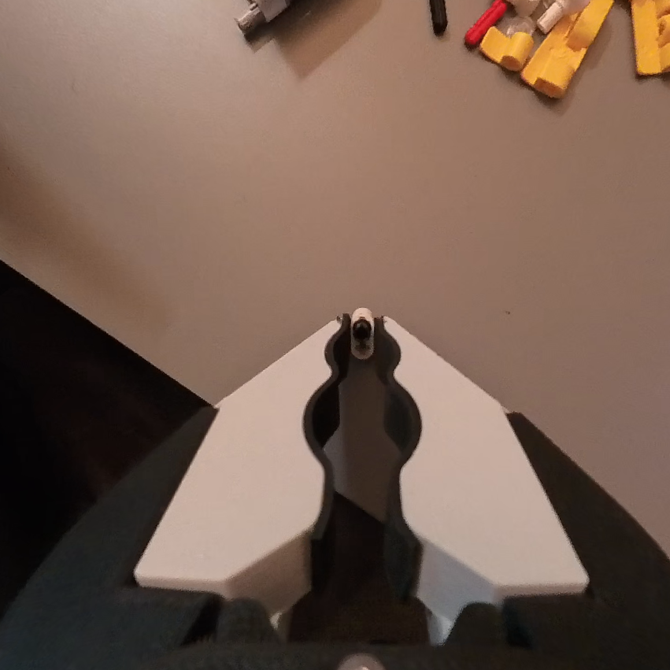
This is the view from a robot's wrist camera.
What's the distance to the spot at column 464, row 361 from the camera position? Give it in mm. 158 mm
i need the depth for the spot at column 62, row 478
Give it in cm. 22.6 cm
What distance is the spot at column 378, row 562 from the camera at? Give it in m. 0.169 m
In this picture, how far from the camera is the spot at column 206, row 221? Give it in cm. 16.1 cm
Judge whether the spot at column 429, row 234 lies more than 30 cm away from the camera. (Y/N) N
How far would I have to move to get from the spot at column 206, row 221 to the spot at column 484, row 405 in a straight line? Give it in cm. 11.3 cm
